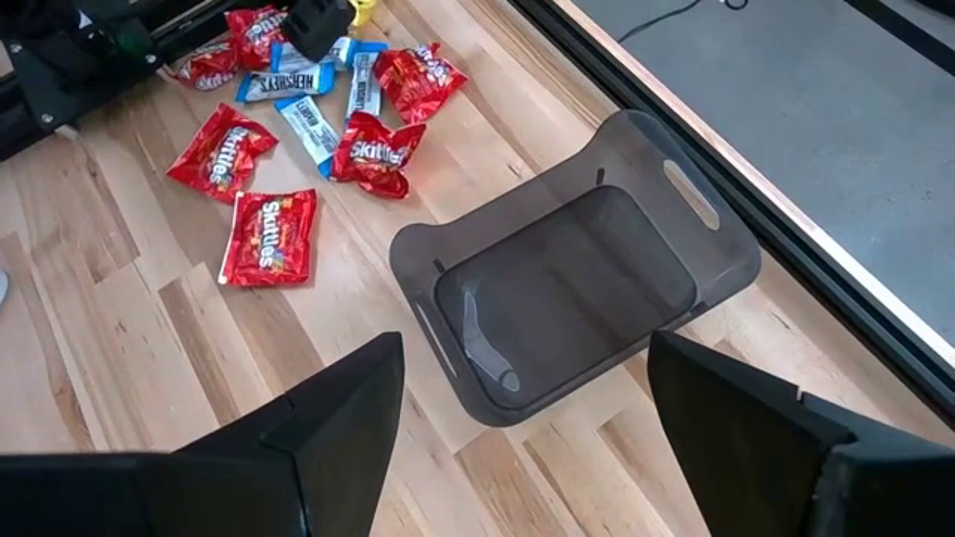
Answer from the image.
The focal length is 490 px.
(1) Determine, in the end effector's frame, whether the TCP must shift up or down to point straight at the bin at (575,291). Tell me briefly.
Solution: Go down.
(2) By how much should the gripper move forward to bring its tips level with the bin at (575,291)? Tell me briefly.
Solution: About 9.5 inches along the axis.
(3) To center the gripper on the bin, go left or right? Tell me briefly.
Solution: Right, I think.
